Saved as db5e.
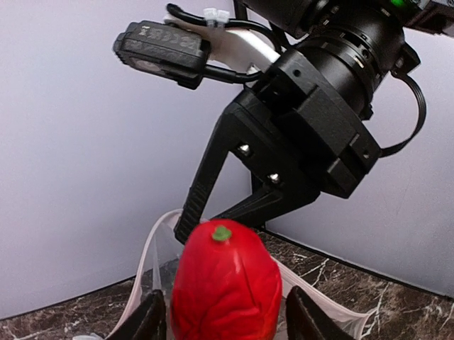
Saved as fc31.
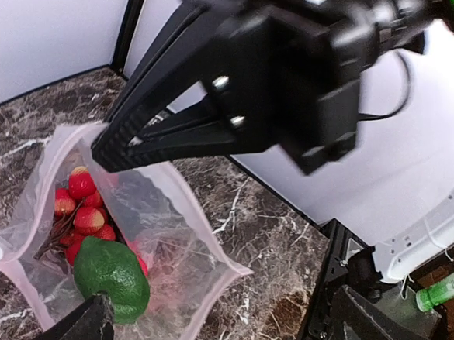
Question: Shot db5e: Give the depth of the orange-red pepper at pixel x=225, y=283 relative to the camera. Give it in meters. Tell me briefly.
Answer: Maybe 0.072 meters.

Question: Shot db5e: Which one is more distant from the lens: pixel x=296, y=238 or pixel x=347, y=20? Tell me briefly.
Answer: Pixel x=296, y=238 sits farther back.

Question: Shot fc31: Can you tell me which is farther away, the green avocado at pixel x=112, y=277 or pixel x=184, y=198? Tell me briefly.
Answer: That's the green avocado at pixel x=112, y=277.

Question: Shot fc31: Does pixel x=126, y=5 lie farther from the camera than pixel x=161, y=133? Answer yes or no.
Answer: Yes.

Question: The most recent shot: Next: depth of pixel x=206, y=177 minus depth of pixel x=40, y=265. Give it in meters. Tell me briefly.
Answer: Pixel x=206, y=177 is 0.246 meters farther back.

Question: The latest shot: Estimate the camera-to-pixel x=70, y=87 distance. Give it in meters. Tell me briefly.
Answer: Close to 0.512 meters.

